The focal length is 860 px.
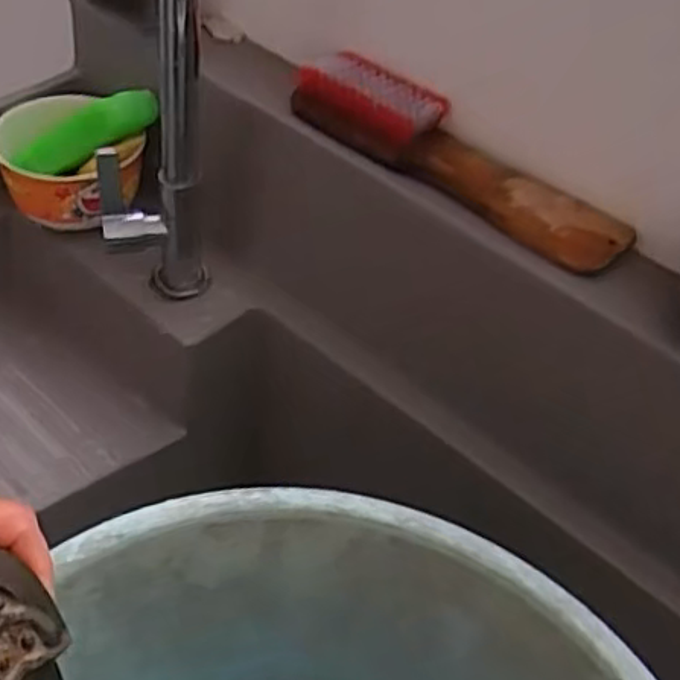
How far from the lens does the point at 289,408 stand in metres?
0.642

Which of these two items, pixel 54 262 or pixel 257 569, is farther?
pixel 54 262

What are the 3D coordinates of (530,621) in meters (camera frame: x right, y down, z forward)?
(0.087, 0.129, 0.394)

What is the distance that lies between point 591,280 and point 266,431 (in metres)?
0.272

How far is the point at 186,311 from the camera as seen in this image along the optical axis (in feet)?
2.015

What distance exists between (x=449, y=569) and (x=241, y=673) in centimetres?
16.3

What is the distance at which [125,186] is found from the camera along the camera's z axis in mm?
634

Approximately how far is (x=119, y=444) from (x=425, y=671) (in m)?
0.272

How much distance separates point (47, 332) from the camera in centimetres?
63.4

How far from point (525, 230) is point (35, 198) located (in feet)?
1.125

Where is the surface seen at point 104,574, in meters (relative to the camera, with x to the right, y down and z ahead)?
(-0.110, 0.109, 0.383)

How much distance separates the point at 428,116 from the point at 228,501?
0.265 m

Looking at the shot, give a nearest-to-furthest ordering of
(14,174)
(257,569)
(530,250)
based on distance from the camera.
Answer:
1. (257,569)
2. (530,250)
3. (14,174)

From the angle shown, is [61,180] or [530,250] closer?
[530,250]

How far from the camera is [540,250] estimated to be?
48.7 cm

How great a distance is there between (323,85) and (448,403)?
0.215 metres

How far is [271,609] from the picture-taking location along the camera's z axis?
451 mm

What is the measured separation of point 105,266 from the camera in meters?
0.628

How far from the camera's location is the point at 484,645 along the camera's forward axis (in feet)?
1.385

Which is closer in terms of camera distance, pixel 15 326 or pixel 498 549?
pixel 498 549

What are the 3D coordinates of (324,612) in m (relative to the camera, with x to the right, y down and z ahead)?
(-0.008, 0.147, 0.454)

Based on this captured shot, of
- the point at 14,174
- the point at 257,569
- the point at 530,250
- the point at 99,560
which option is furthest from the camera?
the point at 14,174

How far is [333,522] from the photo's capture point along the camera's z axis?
0.408m
